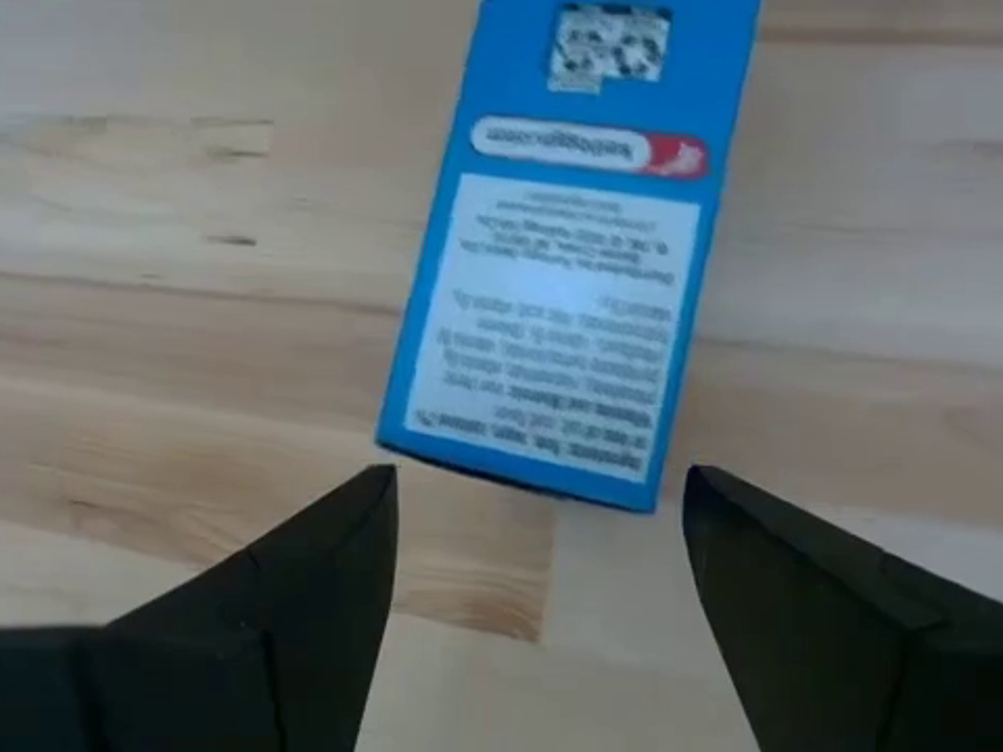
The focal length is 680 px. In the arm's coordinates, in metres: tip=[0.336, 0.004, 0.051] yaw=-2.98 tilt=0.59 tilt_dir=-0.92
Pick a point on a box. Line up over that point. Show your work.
Box: pixel (569, 274)
Where the gripper would land: (545, 495)
Gap right in the picture ≈ 0.006 m
Gap up in the picture ≈ 0.033 m
Picture right, in the arm's axes = (cos(yaw), sin(yaw)) = (cos(-2.98), sin(-2.98)) = (-0.987, -0.161)
Picture up, in the arm's axes = (-sin(yaw), cos(yaw)) = (0.161, -0.987)
Move = gap right · picture right + gap up · picture up = 0.006 · (-0.987, -0.161) + 0.033 · (0.161, -0.987) = (-0.001, -0.034) m
Target = tip + move = (0.336, 0.004) + (-0.001, -0.034) = (0.335, -0.030) m
Length of the move = √((-0.001)² + (-0.034)²) = 0.034 m
Lined up to begin with (within 0.02 m)? 0.034 ≥ 0.02, so no
